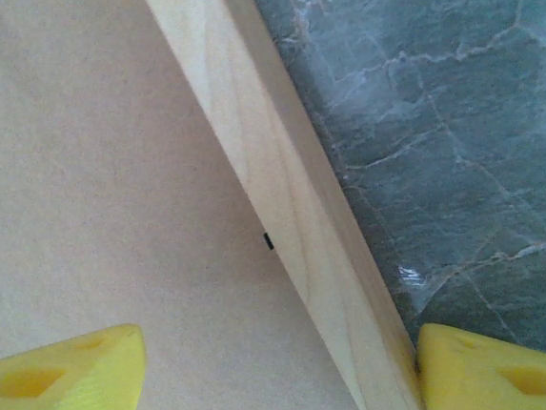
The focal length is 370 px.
Comparing how far the spot at pixel (252, 375) and the spot at pixel (453, 19) are from the camera, the farther is the spot at pixel (252, 375).
The spot at pixel (535, 135) has a depth from the camera of 3 inches.
The scene depth at the spot at pixel (194, 355) is 5 inches.
Between the spot at pixel (418, 403) and the spot at pixel (539, 66), the one that lies farther from the camera is the spot at pixel (418, 403).
In camera coordinates, the spot at pixel (163, 53) has a depth of 4 inches.
As the crow flies, the spot at pixel (453, 19) to the spot at pixel (535, 135) is 1 inch.
